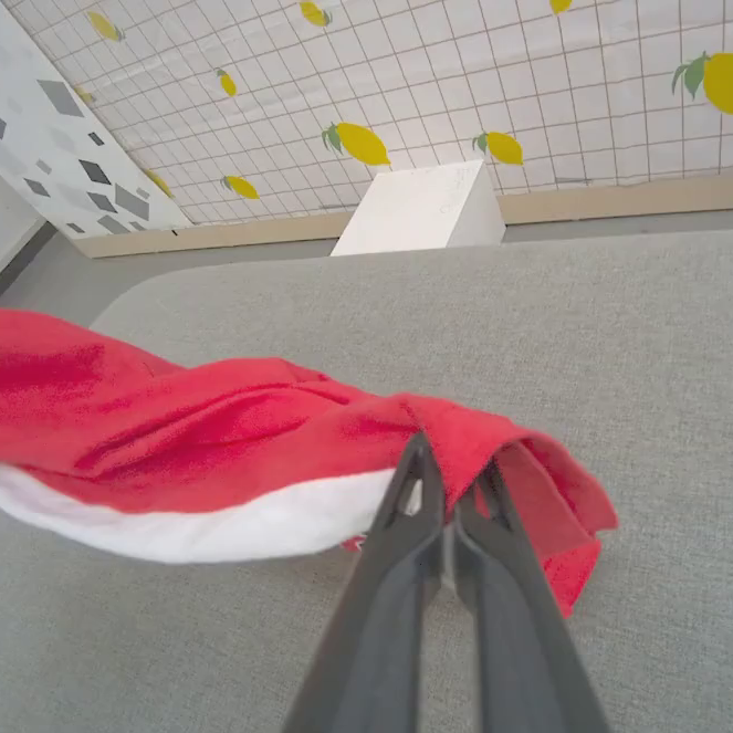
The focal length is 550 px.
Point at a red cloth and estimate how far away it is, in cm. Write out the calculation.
Location: (163, 420)
Edge pixels: (153, 561), (191, 368)
Span in pixels = √((191 - 153)² + (561 - 368)²) = 197 px
Actual span ≈ 6.4 cm
Depth = focal length · actual span / span in pixels = 550 · 6.4 / 197 = 17.9 cm
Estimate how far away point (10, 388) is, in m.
0.191
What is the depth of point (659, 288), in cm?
35.3
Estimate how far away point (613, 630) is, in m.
0.242
